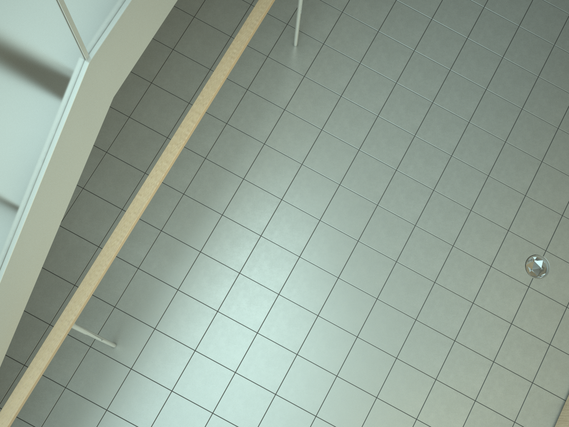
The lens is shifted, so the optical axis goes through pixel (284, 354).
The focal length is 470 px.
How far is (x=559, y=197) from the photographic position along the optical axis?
12.0 feet

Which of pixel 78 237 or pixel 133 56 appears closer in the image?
pixel 133 56

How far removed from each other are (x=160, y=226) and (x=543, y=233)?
2.88 m

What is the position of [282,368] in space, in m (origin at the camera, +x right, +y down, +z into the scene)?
(-0.01, 0.10, 3.35)

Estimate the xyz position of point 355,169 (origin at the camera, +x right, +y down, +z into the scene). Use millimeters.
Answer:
(541, -1400, 3575)

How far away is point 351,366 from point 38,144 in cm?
230

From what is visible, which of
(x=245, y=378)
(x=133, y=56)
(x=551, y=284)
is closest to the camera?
(x=133, y=56)

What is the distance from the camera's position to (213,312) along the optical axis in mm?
3368

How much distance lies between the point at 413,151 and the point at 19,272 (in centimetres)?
292

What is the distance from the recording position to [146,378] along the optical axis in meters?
3.28

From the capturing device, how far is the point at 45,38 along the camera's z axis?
1.57m

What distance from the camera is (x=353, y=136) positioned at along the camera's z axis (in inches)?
142

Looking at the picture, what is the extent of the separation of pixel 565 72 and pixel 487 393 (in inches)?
106

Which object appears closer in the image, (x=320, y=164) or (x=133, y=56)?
(x=133, y=56)

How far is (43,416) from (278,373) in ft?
5.32

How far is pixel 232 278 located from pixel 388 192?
4.43 feet

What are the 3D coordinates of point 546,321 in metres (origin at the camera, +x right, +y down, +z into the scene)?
(1.95, -0.25, 3.52)

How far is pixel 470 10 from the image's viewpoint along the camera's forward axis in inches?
150

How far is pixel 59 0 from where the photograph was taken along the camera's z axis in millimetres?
1541

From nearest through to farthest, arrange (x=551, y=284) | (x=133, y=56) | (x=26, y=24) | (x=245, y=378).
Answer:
1. (x=26, y=24)
2. (x=133, y=56)
3. (x=245, y=378)
4. (x=551, y=284)

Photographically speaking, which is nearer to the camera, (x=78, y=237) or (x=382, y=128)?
(x=78, y=237)

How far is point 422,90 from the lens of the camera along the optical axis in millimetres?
3695

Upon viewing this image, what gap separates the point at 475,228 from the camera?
358 centimetres
